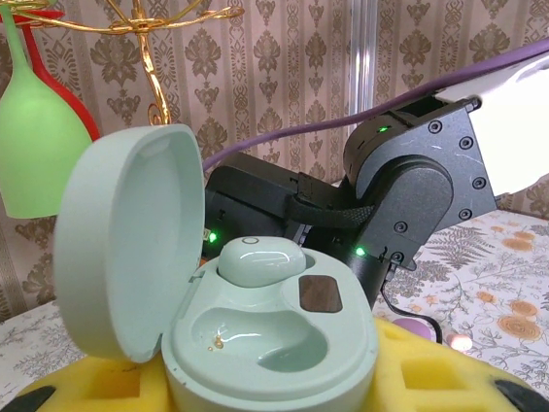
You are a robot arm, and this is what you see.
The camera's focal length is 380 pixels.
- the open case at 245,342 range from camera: 7.0 cm
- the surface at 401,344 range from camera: 7.2 cm
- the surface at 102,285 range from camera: 4.8 cm
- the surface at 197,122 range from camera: 60.8 cm
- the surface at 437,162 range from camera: 18.7 cm
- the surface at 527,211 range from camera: 73.5 cm
